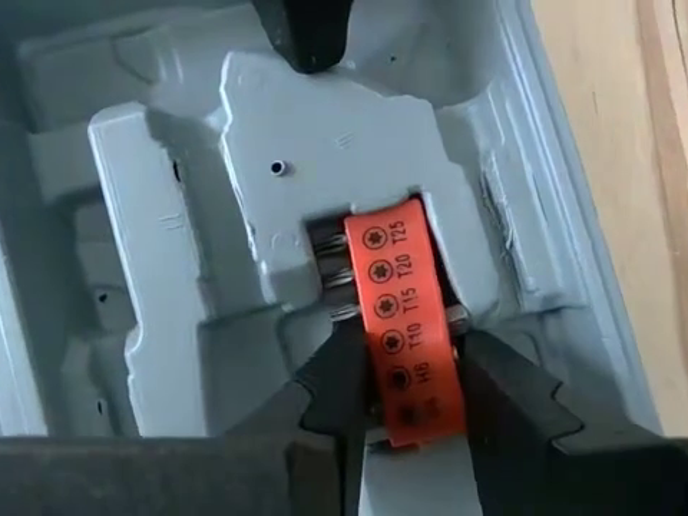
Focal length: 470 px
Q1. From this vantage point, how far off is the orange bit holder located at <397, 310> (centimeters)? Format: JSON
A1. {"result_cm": 8.5}

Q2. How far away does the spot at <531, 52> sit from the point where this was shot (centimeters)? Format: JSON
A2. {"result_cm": 9.0}

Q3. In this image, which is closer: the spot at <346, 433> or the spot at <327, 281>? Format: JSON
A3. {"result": "spot at <346, 433>"}

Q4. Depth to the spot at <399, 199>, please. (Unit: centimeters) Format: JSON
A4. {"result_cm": 8.5}

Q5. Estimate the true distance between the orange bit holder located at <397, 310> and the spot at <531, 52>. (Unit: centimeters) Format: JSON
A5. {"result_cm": 5.8}

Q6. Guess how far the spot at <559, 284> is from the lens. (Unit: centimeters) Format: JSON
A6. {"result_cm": 9.3}

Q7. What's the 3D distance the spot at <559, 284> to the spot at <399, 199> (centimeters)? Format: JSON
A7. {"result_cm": 3.8}

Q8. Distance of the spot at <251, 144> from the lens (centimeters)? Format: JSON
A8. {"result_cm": 8.4}

